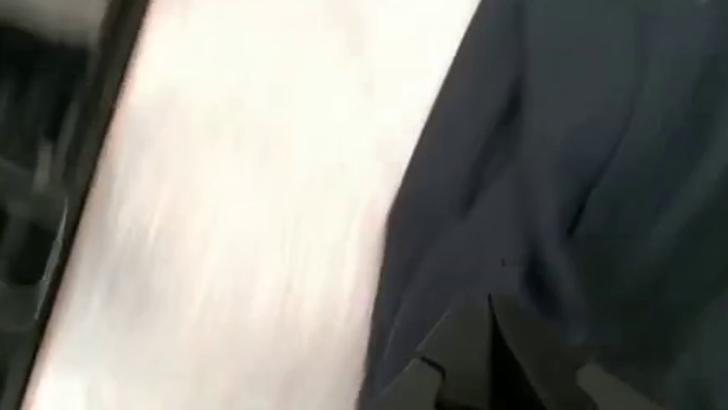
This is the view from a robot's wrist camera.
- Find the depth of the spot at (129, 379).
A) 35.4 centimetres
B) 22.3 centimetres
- B) 22.3 centimetres
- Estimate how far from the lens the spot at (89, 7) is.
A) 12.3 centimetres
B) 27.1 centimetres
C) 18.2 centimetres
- B) 27.1 centimetres
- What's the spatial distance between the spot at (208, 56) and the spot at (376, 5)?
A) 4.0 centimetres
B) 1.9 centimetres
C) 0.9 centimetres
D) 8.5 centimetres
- D) 8.5 centimetres
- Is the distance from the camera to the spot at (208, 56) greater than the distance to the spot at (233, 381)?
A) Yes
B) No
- A) Yes
